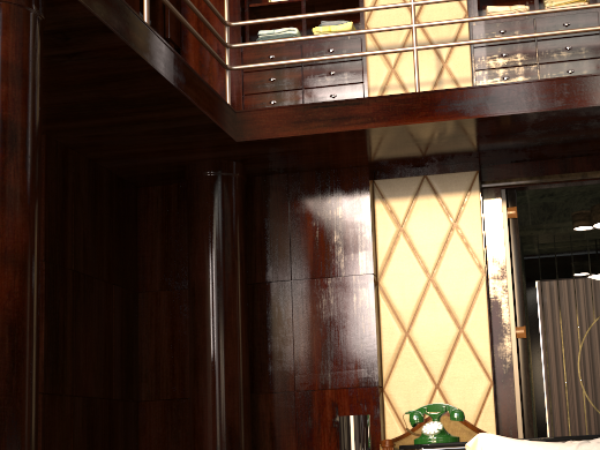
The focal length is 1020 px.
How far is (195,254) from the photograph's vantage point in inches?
214

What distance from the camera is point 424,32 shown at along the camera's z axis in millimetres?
5871

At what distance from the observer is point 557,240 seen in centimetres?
732

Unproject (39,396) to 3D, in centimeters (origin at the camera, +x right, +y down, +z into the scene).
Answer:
(-116, 77, 475)

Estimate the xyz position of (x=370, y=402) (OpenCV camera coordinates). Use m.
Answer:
(0.38, 0.94, 5.41)

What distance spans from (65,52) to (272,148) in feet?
4.93

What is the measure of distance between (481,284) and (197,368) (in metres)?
1.57

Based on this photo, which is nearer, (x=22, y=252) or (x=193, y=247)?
(x=22, y=252)

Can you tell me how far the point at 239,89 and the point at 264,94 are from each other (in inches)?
6.1

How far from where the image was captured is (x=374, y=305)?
551 centimetres

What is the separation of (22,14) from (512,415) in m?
3.31

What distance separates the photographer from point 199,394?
528 cm

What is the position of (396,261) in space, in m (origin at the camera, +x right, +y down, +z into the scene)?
(0.53, 0.20, 5.63)

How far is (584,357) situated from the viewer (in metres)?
7.10

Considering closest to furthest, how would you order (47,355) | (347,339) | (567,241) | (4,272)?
(4,272) → (47,355) → (347,339) → (567,241)

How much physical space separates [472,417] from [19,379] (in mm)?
2816

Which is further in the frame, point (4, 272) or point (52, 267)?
point (52, 267)

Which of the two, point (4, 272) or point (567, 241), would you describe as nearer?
point (4, 272)

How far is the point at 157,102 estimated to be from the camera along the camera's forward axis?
4612 mm

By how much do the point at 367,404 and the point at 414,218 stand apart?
3.46 feet

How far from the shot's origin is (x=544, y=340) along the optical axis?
23.6 ft

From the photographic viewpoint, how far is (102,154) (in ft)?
17.6

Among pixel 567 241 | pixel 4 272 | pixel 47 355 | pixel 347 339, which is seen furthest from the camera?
pixel 567 241
